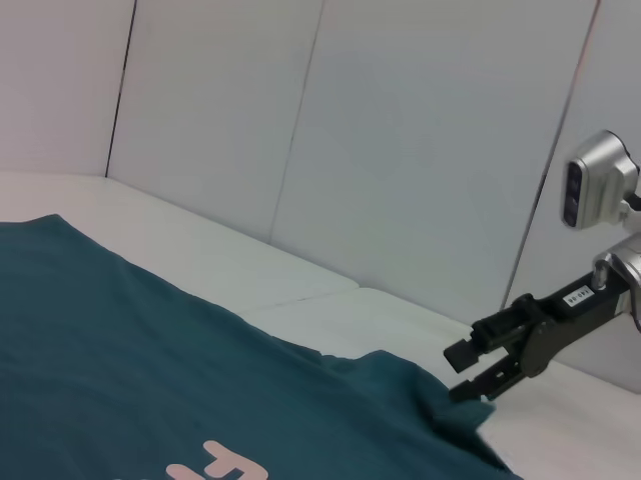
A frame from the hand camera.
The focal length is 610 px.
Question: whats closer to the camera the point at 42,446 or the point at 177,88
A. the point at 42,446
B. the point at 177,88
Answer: A

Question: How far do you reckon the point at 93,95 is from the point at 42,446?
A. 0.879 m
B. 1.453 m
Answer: A

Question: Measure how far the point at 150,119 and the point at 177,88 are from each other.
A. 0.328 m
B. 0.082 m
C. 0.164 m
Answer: B

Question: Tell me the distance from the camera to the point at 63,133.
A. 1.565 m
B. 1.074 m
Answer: B

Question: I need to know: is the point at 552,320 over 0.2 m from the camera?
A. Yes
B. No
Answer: A

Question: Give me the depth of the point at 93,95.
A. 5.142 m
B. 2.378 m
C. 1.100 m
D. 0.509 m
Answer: C

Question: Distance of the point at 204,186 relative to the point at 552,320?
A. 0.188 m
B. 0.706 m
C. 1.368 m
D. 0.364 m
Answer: B

